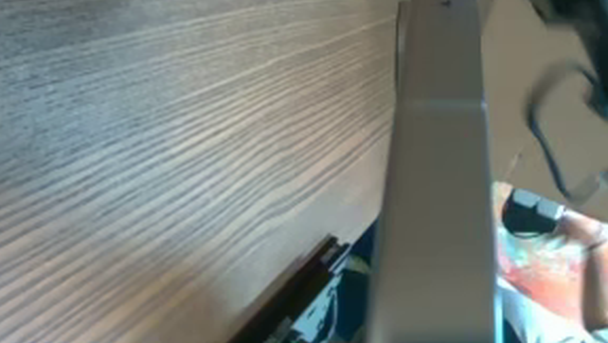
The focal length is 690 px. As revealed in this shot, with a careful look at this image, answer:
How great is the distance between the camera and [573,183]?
889mm

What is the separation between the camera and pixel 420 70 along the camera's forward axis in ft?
0.32

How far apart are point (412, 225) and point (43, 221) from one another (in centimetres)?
21.0

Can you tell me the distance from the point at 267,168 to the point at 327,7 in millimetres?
103

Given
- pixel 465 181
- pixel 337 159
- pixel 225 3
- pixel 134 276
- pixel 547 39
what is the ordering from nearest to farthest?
pixel 465 181 → pixel 225 3 → pixel 134 276 → pixel 337 159 → pixel 547 39

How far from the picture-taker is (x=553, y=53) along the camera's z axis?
2.760 ft

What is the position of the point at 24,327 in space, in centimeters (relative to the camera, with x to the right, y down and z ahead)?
(-10.0, 5.6, 28.0)

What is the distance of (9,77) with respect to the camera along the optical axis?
0.21 metres

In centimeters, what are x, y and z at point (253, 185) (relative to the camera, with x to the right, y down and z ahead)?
(-2.8, 0.7, 41.7)

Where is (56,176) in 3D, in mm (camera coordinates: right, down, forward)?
(-83, 1, 255)

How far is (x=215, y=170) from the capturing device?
362 mm

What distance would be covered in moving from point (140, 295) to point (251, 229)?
10.6 centimetres

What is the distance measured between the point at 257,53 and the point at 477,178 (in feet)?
0.90

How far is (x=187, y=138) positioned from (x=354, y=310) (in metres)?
0.37

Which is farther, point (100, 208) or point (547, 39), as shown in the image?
point (547, 39)

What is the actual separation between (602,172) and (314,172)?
0.52 m

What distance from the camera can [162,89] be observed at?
0.29 m

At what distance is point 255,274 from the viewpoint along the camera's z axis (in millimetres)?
492

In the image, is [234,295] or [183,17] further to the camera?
[234,295]

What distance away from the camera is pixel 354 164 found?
1.946 ft

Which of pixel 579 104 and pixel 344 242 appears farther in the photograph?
pixel 579 104

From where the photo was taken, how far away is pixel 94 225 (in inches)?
11.37

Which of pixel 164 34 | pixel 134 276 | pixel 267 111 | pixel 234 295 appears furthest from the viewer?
pixel 234 295
